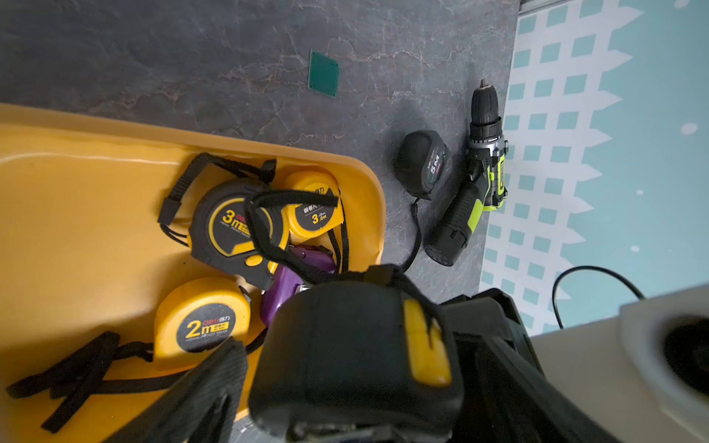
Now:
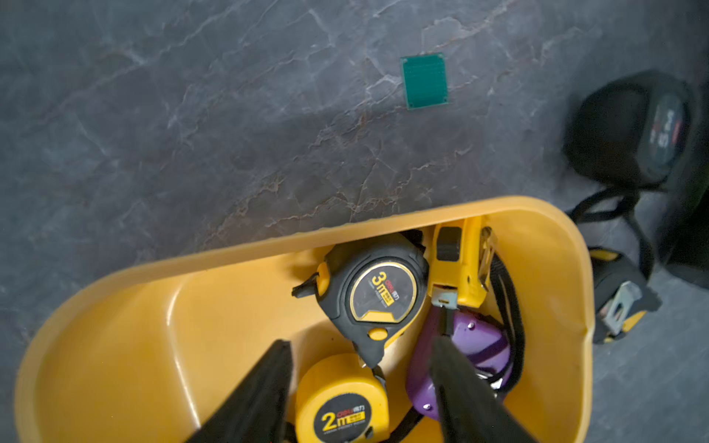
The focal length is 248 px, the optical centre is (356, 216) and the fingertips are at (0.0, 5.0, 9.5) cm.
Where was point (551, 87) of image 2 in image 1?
[393, 120]
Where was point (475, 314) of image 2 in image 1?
[309, 247]
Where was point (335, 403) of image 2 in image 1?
[202, 312]
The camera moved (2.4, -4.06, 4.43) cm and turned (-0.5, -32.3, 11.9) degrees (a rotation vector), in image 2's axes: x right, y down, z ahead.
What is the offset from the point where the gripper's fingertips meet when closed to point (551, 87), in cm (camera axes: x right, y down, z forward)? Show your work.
In image 1: (393, 120)
Lens distortion: small, but non-square pixels can throw off triangulation
Estimated depth: about 18.0 cm
Right of the camera: about 14.2 cm
Down from the camera: about -8.8 cm
From the fingertips = (right, down, depth) - fingertips = (14.2, -8.8, 18.0) - (0.0, 5.0, 9.5) = (14.2, -13.8, 8.5) cm
Between the fingers? no
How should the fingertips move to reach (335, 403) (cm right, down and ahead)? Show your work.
In image 1: (202, 312)
Lens distortion: small
Corrected for the turn = (202, 312) rotated by (0.5, 32.3, -11.9) degrees = (376, 309)
Disparity in y = 309 - 403 = -94 px
Pixels from centre = 309 - 216 = 93 px
Depth = (focal length * move down - pixels from centre * move ahead) / disparity = (248 * (-4.06) - 93 * 4.43) / (-94) = (-1006.88 - 411.99) / (-94) = -1418.87 / (-94) = 15.1 cm
Right of the camera: about -1.3 cm
Down from the camera: about 10.7 cm
From the fingertips = (right, down, depth) - fingertips = (-1.3, 10.7, 15.1) - (0.0, 5.0, 9.5) = (-1.3, 5.7, 5.6) cm
Between the fingers? no
